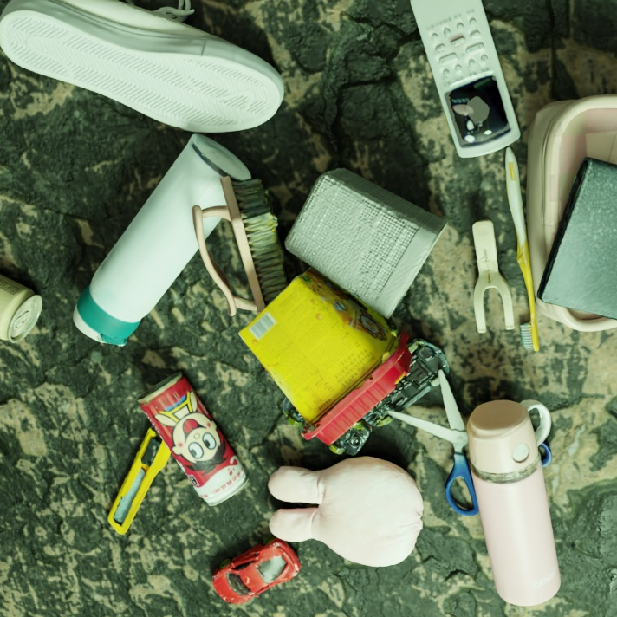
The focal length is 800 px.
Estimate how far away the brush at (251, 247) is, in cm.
72.6
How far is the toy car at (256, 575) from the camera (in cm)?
86.2
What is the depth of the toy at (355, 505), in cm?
80.7
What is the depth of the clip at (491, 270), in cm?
71.2
